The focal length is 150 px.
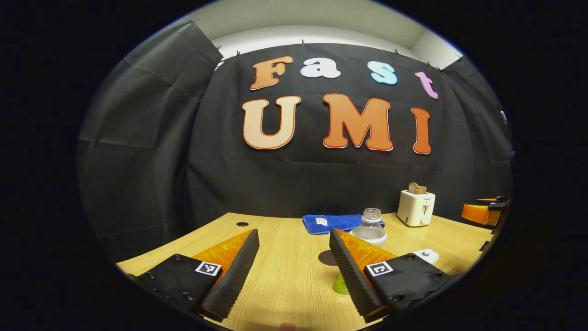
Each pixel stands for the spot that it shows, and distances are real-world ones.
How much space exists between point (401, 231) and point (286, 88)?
0.893 metres

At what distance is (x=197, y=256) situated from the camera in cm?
7.3

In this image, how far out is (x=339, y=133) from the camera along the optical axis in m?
0.619

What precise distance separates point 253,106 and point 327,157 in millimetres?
456

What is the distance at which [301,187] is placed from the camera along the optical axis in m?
0.634

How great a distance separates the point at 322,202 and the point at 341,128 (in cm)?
39.0

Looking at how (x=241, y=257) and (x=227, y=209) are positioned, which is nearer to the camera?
(x=241, y=257)

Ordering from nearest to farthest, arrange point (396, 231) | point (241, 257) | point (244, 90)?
point (241, 257) → point (396, 231) → point (244, 90)

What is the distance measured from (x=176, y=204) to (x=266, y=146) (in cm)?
58.8

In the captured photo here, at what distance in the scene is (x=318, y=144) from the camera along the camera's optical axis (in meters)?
0.628

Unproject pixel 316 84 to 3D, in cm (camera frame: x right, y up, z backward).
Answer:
(11.5, 48.7, -63.9)

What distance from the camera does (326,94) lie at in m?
0.632

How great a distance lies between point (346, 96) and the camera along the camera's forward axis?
61.8 centimetres

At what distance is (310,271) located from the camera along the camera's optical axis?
246 millimetres

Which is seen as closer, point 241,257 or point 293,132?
point 241,257

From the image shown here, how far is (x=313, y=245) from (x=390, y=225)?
36.4cm

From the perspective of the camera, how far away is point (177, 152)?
583mm

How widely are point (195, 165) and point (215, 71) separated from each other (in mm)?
755

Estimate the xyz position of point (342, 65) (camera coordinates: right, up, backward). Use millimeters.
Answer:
(283, 675, -627)

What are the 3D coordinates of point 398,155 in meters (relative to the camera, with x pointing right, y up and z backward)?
(0.524, 0.069, -0.600)

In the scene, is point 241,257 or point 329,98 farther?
point 329,98

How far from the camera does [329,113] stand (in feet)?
2.063

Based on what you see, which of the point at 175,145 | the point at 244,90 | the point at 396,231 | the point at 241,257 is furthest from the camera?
the point at 244,90
